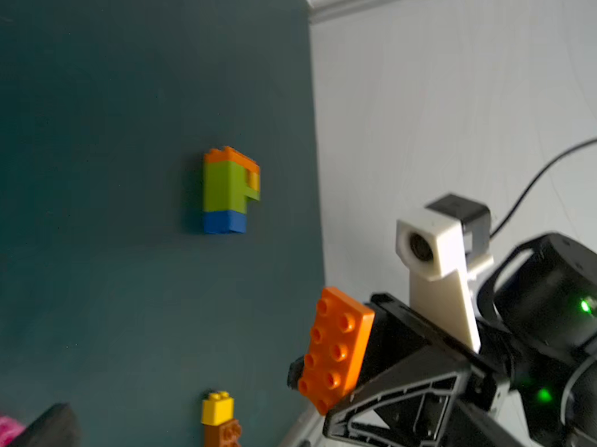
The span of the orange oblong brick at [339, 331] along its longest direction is 62mm.
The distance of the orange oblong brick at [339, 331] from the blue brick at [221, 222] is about 203mm.
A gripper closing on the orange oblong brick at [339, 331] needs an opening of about 27mm.
